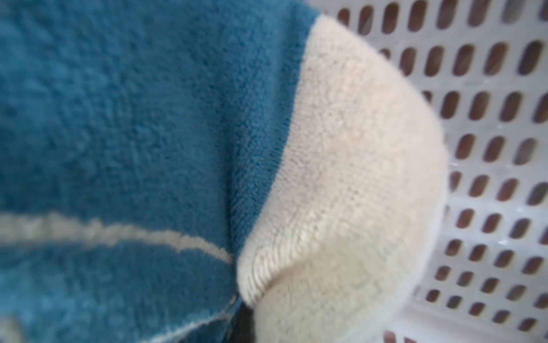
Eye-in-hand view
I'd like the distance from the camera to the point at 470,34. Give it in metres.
0.081 metres
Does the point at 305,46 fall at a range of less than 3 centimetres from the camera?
No
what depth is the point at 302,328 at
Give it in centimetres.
7.6 centimetres
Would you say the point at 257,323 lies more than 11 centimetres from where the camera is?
No
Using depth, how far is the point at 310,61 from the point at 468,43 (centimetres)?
7.3 centimetres
